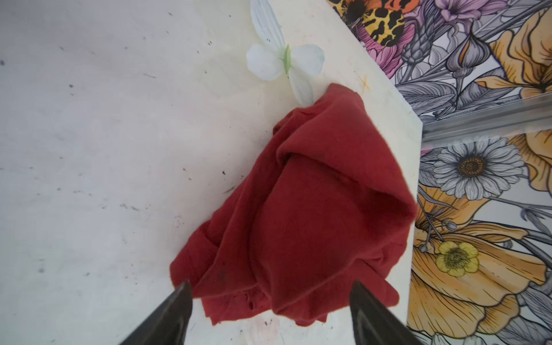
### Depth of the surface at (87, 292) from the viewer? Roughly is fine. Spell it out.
eleven centimetres

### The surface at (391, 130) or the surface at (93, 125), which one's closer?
the surface at (93, 125)

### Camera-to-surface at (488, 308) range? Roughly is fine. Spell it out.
thirty centimetres

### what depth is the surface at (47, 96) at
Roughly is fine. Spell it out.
eleven centimetres

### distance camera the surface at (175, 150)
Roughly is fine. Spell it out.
fourteen centimetres

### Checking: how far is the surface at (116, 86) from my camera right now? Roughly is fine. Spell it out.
thirteen centimetres

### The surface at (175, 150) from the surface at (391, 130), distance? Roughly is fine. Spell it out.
thirty-three centimetres

